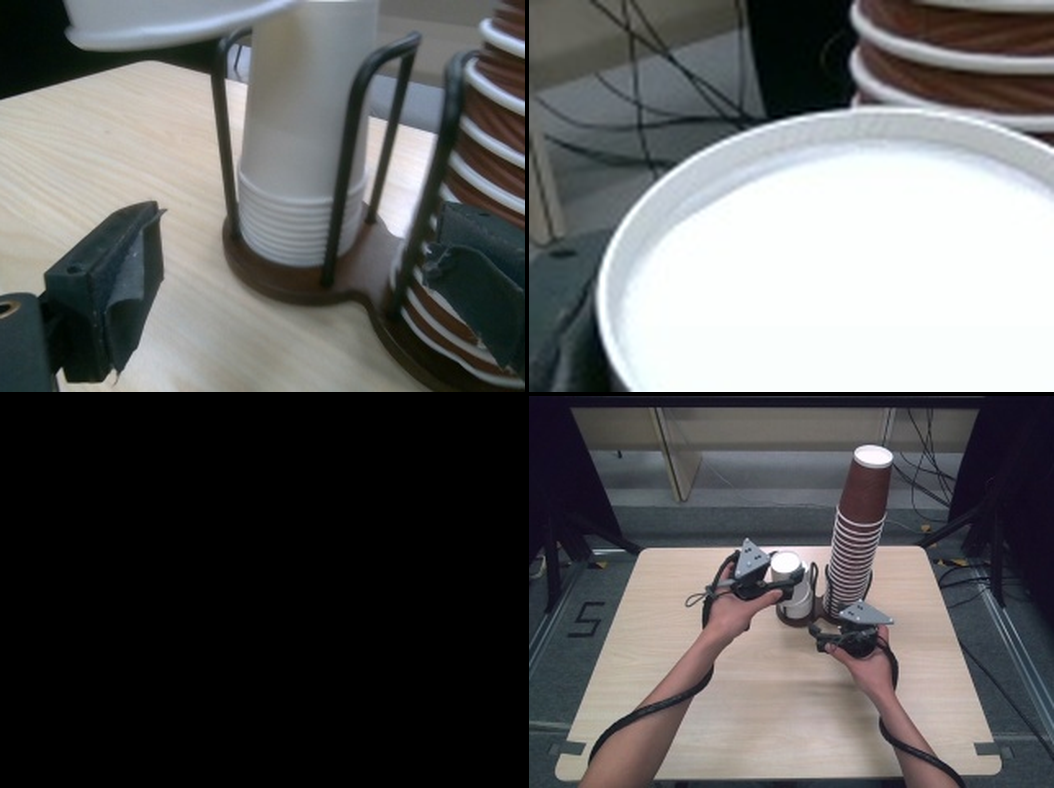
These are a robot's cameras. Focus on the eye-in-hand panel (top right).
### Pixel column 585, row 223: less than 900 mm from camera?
no

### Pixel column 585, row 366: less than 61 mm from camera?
no

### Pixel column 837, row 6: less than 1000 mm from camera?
no

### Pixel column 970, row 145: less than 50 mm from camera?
no

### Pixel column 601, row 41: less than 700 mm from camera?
no

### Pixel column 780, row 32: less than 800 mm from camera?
no

